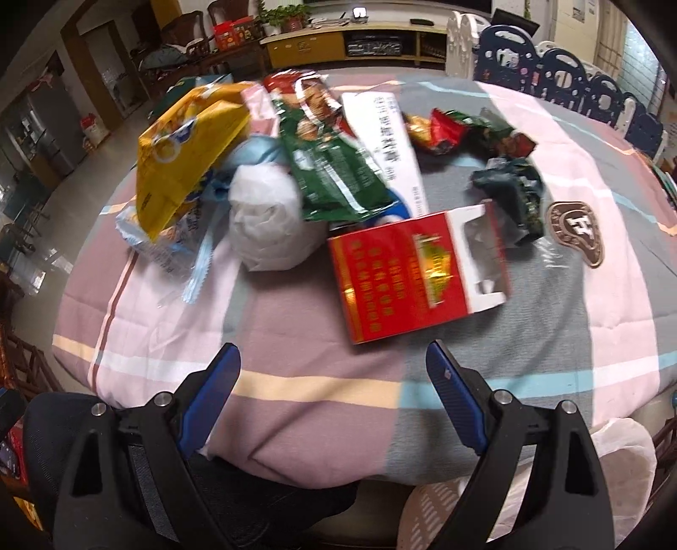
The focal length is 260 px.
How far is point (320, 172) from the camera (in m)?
0.14
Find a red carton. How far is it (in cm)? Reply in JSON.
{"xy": [401, 274], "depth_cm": 12.7}
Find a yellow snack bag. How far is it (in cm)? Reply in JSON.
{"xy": [182, 160], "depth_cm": 13.2}
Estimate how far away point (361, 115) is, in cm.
15.5
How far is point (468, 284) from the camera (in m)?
0.12
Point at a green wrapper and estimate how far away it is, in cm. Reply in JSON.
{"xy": [329, 169], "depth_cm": 13.6}
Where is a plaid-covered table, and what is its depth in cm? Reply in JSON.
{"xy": [296, 338], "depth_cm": 14.9}
